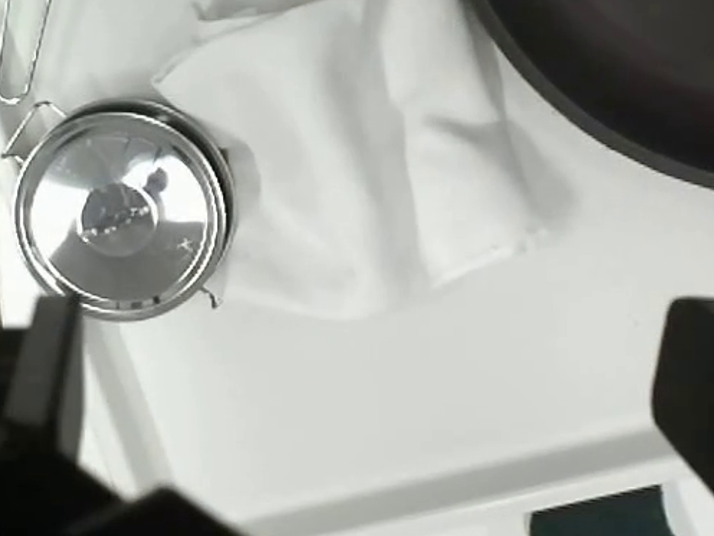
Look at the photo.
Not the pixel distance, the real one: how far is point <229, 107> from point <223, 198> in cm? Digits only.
4.2

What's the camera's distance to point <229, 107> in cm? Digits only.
47.7

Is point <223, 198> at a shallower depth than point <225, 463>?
Yes.

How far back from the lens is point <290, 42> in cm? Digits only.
46.7

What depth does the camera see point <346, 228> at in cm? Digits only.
50.2

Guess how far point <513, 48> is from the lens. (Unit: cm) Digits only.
44.2

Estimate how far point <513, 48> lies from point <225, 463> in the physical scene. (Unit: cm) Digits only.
26.8

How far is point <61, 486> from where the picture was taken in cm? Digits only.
10.6

